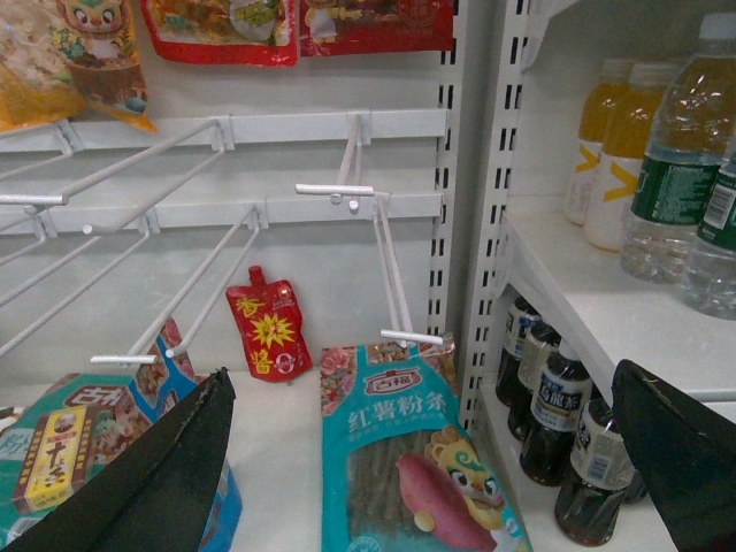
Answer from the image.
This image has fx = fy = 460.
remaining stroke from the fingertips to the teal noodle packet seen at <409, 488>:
223 millimeters.
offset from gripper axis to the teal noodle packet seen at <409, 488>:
24 millimeters right and 341 millimeters down.
